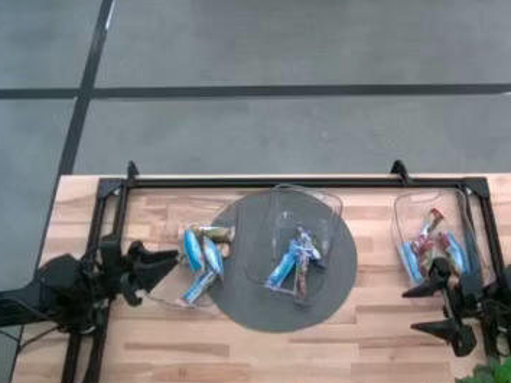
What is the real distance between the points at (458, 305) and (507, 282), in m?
0.104
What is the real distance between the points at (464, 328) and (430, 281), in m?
0.113
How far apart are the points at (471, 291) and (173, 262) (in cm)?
53.6
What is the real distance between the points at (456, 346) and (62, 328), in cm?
76.5
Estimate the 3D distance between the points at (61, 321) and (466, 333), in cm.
76.3
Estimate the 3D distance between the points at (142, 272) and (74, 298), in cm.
13.6
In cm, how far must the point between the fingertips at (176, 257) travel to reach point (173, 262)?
2.4
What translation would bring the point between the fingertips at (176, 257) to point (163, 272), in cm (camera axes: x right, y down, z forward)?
-1.8, 2.6, -2.6
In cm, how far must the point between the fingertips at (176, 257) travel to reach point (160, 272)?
4.5
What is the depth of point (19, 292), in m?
0.857
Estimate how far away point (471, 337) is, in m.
0.795
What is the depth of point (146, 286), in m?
0.836
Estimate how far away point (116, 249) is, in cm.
82.9
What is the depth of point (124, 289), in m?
0.787
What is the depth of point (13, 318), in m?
0.901
